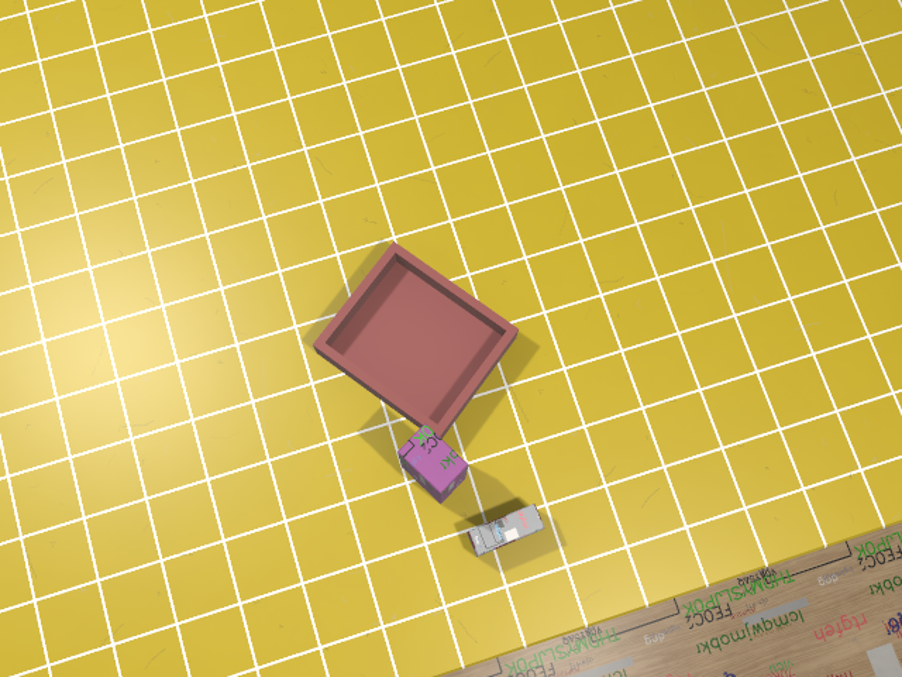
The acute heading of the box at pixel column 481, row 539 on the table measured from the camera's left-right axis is 22 degrees.
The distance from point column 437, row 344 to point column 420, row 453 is 13 cm.
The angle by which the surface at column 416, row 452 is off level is 0 degrees.
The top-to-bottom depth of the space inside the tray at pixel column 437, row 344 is 2 cm.
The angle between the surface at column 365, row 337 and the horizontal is 0 degrees.
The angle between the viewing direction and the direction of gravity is 14 degrees.
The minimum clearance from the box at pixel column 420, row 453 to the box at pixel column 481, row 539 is 3 cm.
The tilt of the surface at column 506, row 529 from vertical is 90 degrees.
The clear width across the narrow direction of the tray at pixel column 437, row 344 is 9 cm.
